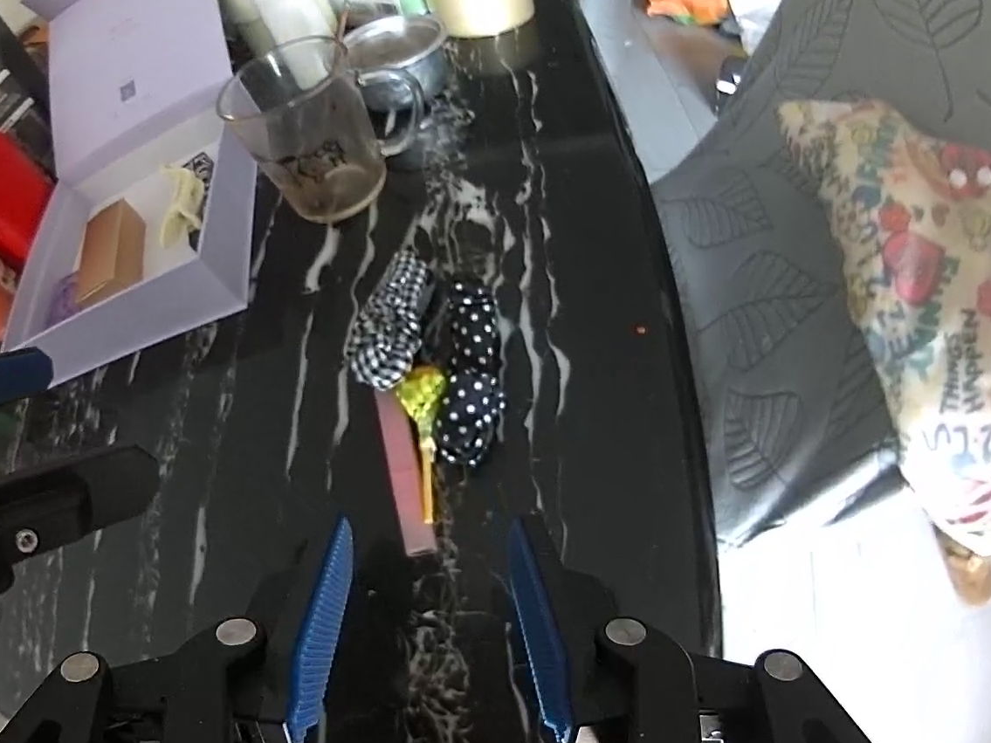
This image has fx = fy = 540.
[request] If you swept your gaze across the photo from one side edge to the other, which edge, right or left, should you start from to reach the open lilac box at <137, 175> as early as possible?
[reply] left
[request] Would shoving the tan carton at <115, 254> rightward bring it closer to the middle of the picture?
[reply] yes
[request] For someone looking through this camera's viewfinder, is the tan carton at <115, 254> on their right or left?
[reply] left
